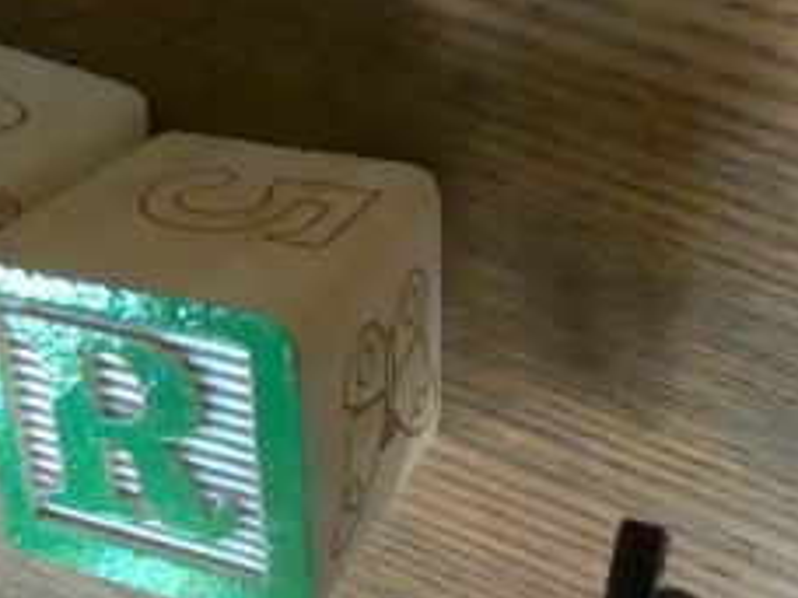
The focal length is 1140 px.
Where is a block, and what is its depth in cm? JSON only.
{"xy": [201, 305], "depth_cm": 8.1}
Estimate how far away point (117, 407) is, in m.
0.088
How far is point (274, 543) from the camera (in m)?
0.089
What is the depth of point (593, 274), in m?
0.104
